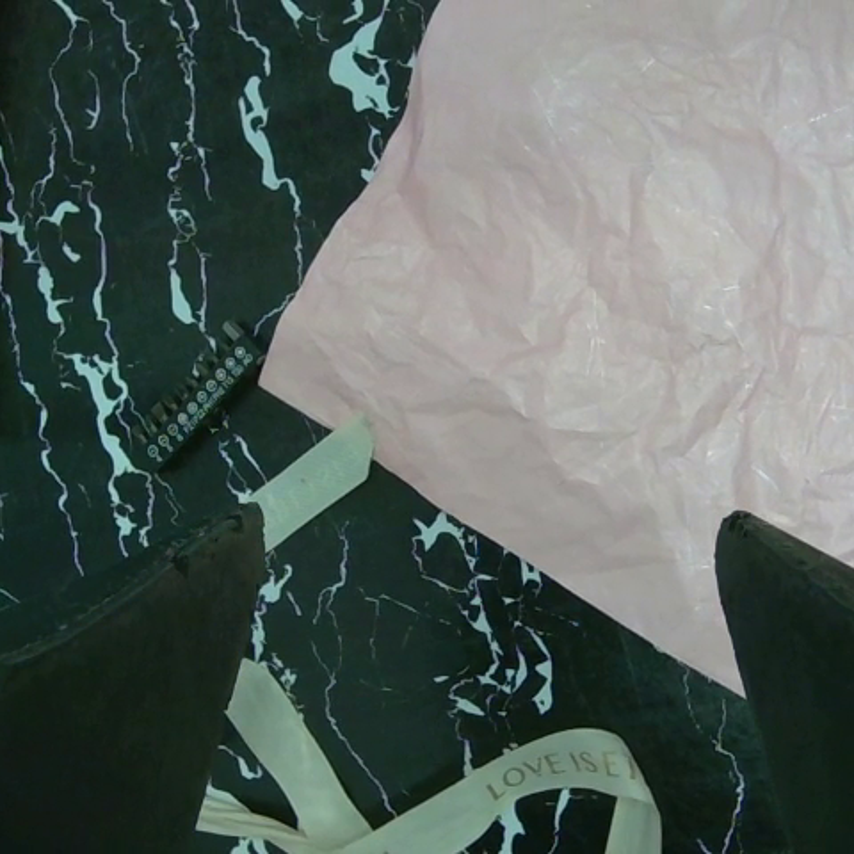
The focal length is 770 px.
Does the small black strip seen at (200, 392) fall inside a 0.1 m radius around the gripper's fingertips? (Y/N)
N
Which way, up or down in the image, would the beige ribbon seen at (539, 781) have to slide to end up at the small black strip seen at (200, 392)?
up
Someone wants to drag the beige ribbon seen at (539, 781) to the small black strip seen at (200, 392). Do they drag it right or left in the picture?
left
